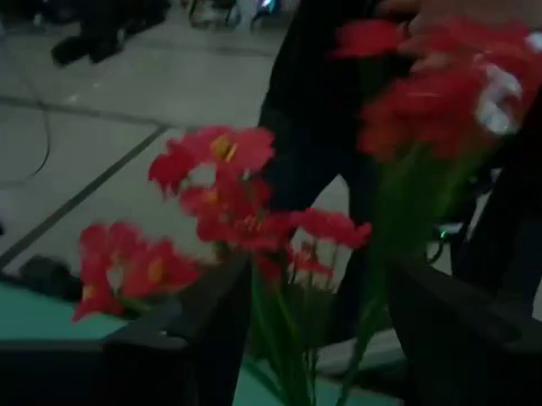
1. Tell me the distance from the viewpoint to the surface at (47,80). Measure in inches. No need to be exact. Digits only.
133
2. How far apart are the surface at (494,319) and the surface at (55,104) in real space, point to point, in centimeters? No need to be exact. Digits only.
348
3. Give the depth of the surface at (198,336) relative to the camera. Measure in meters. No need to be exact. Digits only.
0.06
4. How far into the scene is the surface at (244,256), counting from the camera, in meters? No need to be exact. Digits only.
0.10
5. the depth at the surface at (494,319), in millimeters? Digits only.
63
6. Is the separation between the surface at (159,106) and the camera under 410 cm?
Yes
